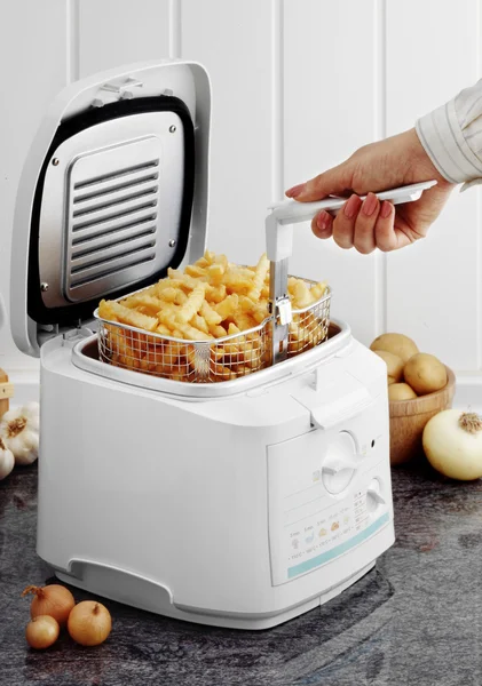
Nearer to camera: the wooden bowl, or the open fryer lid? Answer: The open fryer lid.
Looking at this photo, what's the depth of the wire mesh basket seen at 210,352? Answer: About 1.39 m.
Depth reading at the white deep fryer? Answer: About 1.37 m.
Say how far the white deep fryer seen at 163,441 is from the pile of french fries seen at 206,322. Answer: About 0.12 m.
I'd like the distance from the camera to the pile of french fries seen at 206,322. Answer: About 1.42 m.
